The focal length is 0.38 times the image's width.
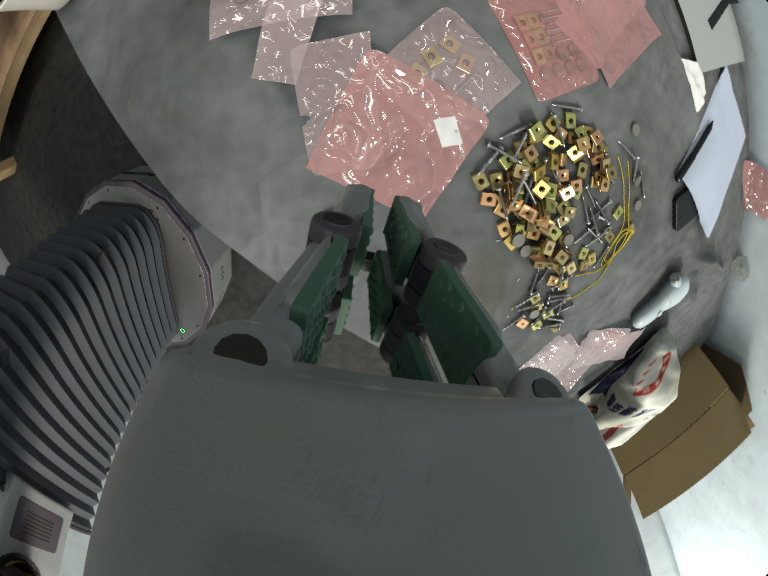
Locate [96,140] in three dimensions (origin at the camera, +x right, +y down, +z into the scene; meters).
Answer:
(-1.067, -0.548, 0.580)

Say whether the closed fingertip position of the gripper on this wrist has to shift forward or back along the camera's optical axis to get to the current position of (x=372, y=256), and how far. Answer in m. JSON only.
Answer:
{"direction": "forward", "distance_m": 0.020}

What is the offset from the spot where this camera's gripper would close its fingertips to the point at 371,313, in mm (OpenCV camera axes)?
(0, 26, 1)

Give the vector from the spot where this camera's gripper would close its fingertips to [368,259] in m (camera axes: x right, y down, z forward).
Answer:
(-0.002, 0.001, 0.018)

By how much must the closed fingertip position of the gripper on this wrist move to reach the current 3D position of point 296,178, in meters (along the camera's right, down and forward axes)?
(-0.066, -0.074, 0.089)

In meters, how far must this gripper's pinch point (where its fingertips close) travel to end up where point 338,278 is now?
0.05

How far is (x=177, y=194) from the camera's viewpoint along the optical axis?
8.25 inches

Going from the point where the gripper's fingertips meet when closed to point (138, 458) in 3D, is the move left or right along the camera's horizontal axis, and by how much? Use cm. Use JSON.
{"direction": "left", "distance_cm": 2.0}

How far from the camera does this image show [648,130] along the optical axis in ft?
0.61

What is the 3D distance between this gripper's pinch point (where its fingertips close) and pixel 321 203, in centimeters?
12.6

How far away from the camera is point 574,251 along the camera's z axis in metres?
0.27

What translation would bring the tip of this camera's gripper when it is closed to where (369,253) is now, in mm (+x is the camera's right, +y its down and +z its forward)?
(-2, -3, 19)

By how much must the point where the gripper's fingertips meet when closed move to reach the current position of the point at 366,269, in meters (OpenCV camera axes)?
(-0.003, 0.005, 0.020)

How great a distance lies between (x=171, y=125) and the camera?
0.17 metres

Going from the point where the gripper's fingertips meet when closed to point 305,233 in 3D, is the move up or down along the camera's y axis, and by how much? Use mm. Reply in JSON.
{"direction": "up", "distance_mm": 33}

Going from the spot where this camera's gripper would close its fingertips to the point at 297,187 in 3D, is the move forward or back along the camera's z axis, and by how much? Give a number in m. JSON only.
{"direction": "forward", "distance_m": 0.093}

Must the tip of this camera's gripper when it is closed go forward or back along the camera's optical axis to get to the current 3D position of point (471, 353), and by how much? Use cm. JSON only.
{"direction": "back", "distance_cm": 6.3}
